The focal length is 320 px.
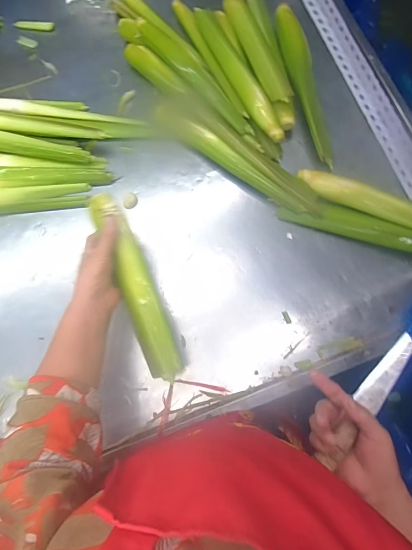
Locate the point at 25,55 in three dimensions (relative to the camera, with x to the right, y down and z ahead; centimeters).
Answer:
(-35.8, -43.5, 61.8)

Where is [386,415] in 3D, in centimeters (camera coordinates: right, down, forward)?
(30.2, 23.4, 53.6)

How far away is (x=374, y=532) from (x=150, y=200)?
504mm

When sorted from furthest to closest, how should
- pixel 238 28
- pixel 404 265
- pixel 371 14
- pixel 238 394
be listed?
pixel 371 14, pixel 238 28, pixel 404 265, pixel 238 394

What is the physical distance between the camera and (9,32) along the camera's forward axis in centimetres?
63.0

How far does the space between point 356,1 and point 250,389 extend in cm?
108.4

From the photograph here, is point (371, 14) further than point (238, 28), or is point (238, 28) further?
point (371, 14)

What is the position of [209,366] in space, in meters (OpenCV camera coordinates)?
(0.006, 0.144, 0.502)

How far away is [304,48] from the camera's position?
58.5 cm

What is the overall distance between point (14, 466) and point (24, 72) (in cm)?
67.6

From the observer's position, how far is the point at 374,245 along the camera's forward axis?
546 mm

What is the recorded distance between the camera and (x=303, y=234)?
0.55 meters

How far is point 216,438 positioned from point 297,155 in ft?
1.65

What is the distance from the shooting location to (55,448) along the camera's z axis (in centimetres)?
30.5

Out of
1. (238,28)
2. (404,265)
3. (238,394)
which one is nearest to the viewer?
(238,394)

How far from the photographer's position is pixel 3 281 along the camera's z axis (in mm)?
528

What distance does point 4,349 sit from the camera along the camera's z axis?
0.50 metres

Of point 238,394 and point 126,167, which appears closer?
point 238,394

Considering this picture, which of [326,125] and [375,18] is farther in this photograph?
[375,18]

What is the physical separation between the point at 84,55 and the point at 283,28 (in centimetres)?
39.4

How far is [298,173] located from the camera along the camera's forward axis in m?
0.56

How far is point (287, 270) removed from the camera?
1.761 ft
